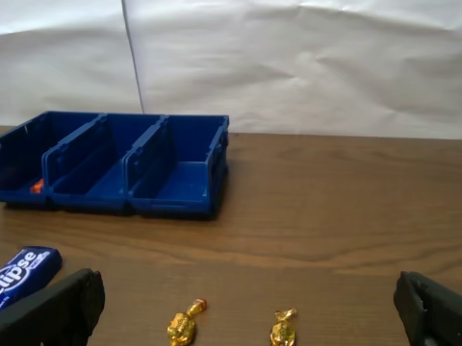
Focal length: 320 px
Since the blue pack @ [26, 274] won't move, the gold candy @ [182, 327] must go to the left in the image to meet it.
the on-screen vertical direction for getting the blue pack to the gold candy is down
